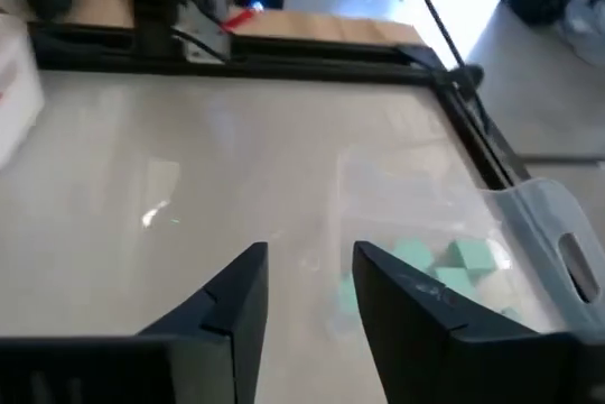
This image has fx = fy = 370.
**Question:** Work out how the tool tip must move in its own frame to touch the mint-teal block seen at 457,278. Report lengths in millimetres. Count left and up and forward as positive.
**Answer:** (-136, -115, 169)

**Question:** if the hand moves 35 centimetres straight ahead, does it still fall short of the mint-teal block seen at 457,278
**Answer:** no

